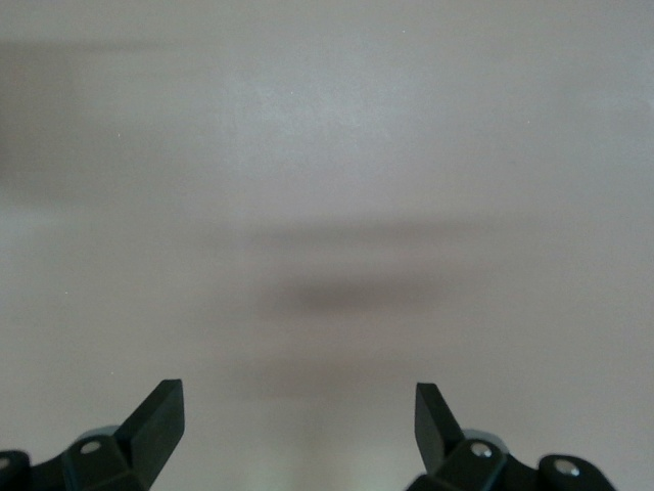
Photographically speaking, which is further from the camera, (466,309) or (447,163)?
(466,309)

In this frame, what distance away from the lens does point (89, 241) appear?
0.564 metres

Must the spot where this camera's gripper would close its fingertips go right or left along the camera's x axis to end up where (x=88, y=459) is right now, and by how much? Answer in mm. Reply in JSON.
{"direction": "left", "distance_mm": 52}

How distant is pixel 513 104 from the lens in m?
0.515

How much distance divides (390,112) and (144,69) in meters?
0.329

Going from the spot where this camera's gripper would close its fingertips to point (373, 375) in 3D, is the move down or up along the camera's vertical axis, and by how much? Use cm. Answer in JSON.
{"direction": "down", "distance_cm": 13.4}

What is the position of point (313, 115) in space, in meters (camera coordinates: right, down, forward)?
(-0.022, -0.175, 0.523)

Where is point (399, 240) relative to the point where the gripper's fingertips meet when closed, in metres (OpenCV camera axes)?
(0.108, -0.068, 0.390)

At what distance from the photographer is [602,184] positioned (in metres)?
0.533

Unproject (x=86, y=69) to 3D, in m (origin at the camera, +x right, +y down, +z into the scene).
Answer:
(-0.322, -0.236, 0.518)

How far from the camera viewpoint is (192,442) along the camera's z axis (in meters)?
0.623

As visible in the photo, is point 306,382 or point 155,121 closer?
point 155,121

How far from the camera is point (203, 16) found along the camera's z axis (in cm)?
50.3

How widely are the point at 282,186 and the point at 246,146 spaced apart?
71 millimetres

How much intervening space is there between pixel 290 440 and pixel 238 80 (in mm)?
536

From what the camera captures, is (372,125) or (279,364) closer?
(372,125)

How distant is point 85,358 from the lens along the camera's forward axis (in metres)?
0.599

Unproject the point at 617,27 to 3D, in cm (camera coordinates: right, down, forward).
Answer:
(36.3, -27.7, 49.5)

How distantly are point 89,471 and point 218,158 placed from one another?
1.584ft

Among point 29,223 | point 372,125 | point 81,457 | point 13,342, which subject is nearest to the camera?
point 81,457

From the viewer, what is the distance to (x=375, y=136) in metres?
0.527

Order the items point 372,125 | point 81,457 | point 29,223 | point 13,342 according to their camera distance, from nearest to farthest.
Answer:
1. point 81,457
2. point 372,125
3. point 29,223
4. point 13,342

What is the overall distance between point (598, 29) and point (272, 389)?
2.165 feet

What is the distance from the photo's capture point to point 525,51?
502 millimetres

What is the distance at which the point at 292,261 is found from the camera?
1.845ft

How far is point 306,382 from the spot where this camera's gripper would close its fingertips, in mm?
459

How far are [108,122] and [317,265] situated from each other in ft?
1.128
